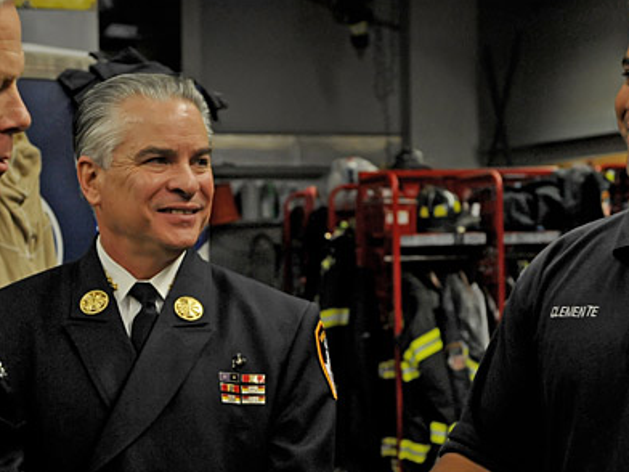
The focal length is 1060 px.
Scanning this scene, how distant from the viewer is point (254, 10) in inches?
605

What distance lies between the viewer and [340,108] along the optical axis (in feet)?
51.7

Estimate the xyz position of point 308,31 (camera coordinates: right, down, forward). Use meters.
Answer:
(-0.08, -2.98, 15.66)

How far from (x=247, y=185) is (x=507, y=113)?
4.86 meters

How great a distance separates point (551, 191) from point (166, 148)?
13.8ft

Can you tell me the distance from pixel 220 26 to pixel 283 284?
7.99 m

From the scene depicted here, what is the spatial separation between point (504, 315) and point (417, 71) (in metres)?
14.2

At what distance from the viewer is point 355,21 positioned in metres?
15.0

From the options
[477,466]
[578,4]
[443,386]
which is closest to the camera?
[477,466]

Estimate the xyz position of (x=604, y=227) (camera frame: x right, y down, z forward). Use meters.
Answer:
(0.52, -0.02, 1.90)

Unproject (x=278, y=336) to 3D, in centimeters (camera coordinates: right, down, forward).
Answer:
(-8, 21, 224)

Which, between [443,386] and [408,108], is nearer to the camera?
[443,386]

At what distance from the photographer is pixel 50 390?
211cm

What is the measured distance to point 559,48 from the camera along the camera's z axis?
1486 centimetres

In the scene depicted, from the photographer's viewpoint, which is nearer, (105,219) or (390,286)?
(105,219)

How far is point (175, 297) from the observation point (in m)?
2.25

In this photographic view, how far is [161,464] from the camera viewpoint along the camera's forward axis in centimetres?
206

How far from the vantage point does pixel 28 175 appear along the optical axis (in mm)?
3874

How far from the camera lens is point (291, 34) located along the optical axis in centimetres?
1558

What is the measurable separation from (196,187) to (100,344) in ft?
1.37

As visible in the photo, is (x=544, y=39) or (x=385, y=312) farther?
(x=544, y=39)

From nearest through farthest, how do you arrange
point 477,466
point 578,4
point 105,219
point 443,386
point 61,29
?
1. point 477,466
2. point 105,219
3. point 61,29
4. point 443,386
5. point 578,4

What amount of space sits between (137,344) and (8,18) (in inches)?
34.7
